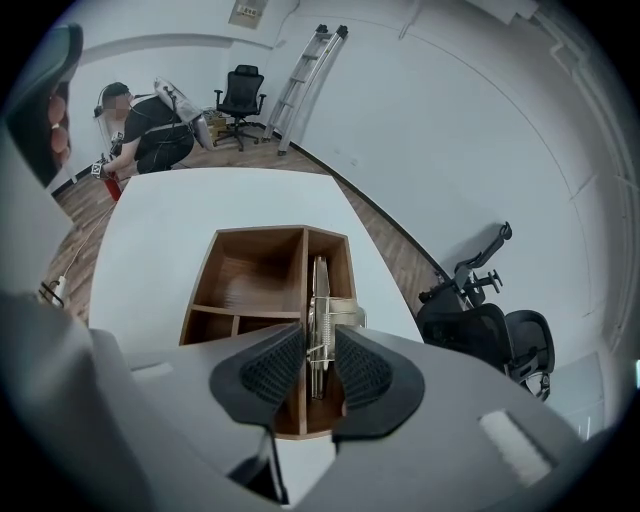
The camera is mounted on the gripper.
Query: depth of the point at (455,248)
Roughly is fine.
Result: 370 centimetres
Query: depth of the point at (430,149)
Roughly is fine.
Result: 290 centimetres
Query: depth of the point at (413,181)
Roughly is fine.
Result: 360 centimetres
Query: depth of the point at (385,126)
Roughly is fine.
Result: 319 centimetres
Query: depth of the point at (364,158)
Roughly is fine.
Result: 402 centimetres
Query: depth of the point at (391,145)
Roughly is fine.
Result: 341 centimetres
